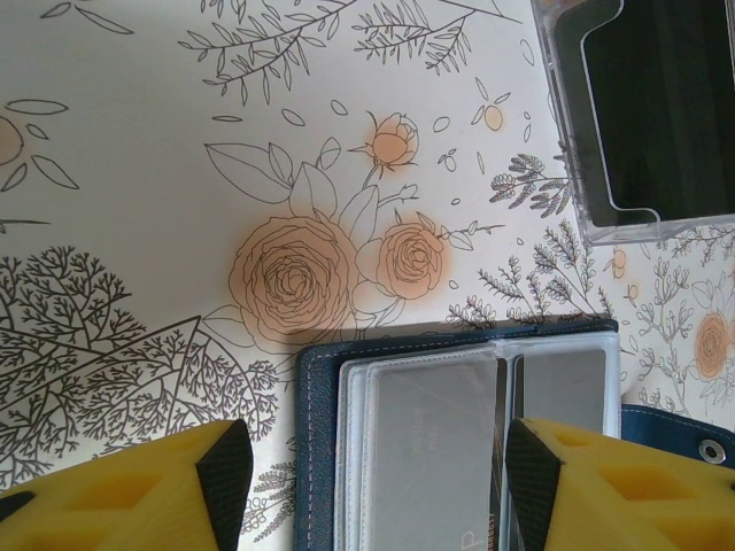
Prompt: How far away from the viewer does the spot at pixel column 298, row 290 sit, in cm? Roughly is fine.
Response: 13cm

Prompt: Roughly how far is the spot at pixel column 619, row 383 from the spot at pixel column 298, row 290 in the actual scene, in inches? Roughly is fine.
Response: 6in

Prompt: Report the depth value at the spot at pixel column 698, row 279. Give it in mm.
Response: 252mm

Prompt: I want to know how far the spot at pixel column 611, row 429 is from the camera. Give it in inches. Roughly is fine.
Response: 8in

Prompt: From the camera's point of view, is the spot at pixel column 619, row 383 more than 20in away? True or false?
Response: false

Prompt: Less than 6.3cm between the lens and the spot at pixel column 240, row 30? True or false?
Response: false

